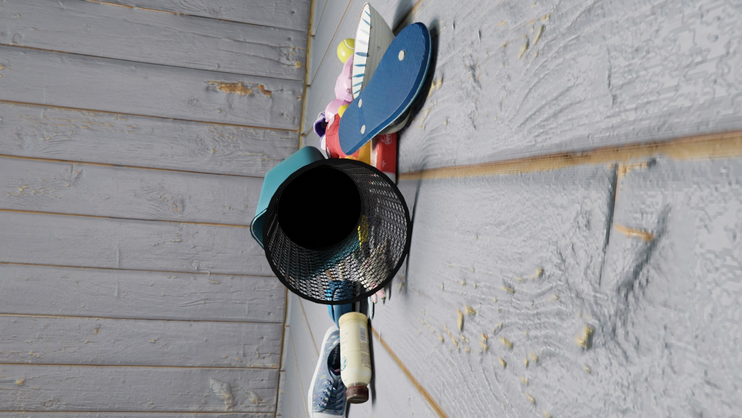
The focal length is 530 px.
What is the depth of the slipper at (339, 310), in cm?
113.7
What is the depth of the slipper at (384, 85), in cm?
86.5
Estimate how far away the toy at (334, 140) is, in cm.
113.2
